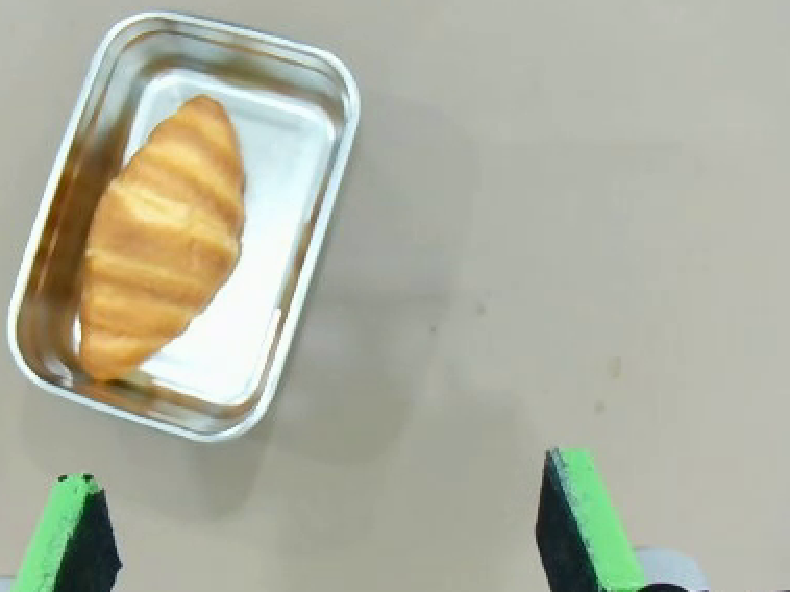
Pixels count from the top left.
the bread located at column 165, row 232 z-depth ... 33.6 cm.
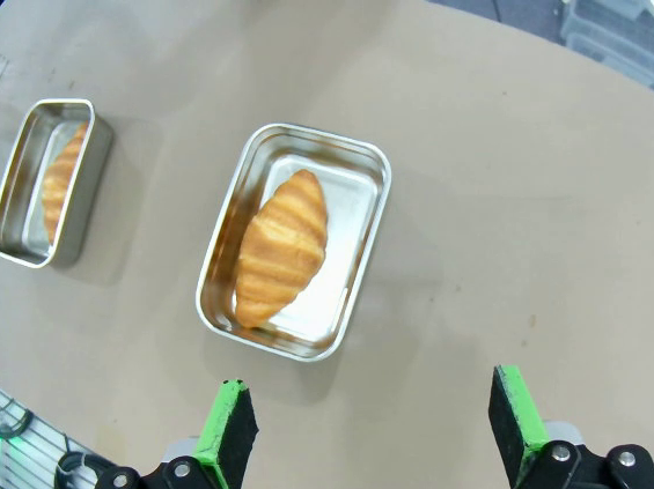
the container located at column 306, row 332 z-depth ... 38.0 cm.
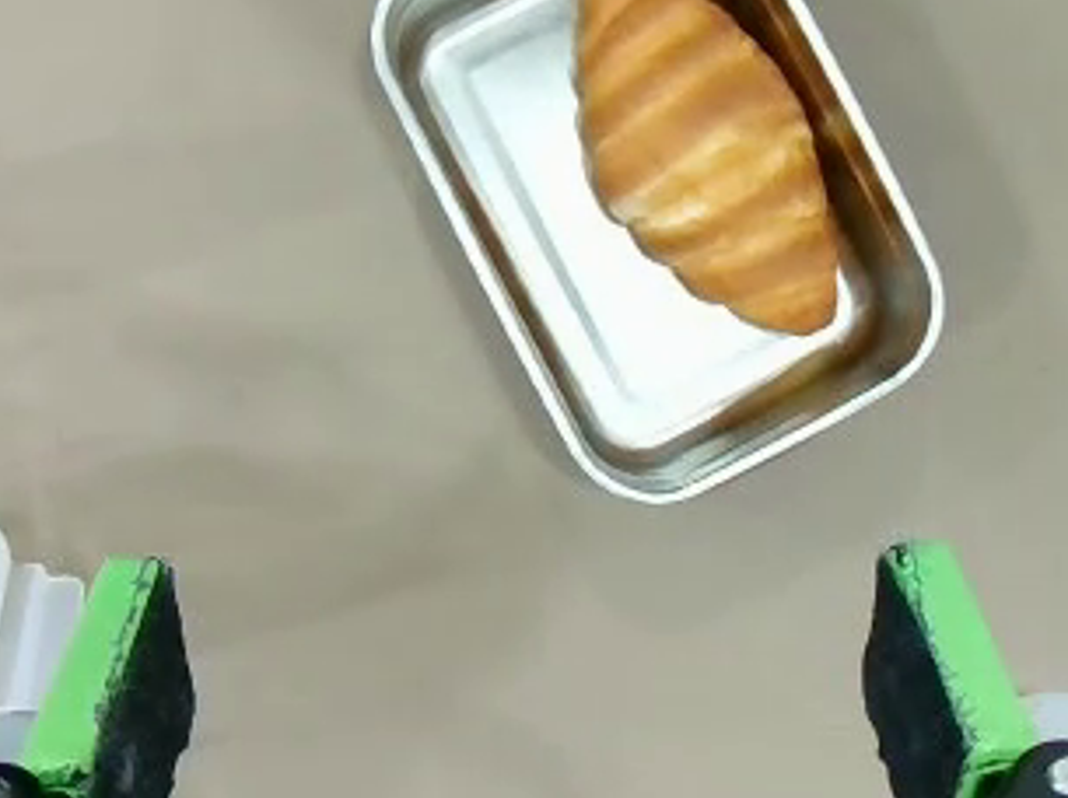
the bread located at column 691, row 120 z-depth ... 39.1 cm.
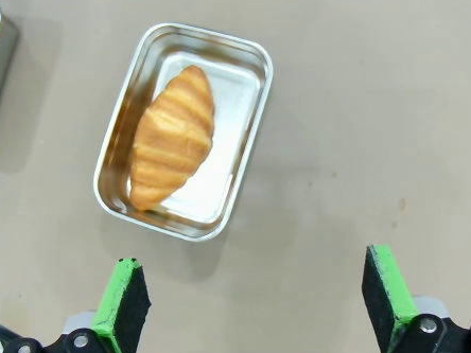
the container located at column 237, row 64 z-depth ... 38.2 cm.
